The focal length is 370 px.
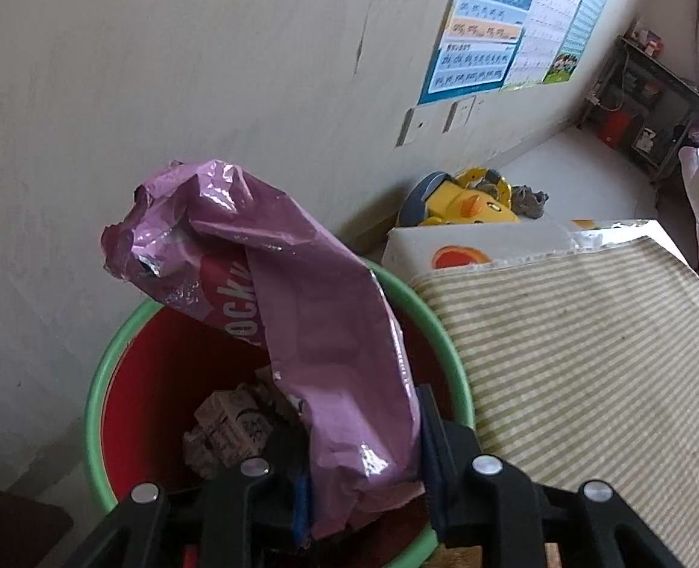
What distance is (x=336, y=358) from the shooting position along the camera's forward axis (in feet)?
0.34

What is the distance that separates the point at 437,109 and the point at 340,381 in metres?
0.76

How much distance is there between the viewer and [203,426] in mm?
305

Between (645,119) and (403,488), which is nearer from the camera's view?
(403,488)

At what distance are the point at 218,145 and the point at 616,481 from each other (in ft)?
1.77

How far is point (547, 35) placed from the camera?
812mm

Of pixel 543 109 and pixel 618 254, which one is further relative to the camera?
pixel 543 109

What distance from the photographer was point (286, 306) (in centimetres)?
10.9

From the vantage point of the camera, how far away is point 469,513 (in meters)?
0.06

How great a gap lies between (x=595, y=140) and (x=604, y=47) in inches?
26.98

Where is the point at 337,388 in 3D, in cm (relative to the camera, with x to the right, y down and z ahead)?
(-0.3, 2.8, 9.7)

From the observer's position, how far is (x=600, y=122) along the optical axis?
6.126 ft

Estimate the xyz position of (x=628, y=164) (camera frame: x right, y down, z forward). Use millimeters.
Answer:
(1782, -813, 1817)

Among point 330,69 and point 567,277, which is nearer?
point 567,277

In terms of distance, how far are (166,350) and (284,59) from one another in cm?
34.8

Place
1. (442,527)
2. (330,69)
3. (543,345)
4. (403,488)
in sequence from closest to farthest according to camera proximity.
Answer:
(442,527) → (403,488) → (543,345) → (330,69)

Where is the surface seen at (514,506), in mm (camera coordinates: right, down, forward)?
(32, 44, 59)

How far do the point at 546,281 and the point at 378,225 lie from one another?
1.940ft

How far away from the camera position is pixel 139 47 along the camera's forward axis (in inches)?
9.77

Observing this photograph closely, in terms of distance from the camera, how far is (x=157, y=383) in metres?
0.25

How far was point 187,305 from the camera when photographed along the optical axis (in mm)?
113

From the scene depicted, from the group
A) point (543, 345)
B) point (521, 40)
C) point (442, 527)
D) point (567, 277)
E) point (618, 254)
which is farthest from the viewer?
point (521, 40)

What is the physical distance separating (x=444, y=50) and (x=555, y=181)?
1084 millimetres
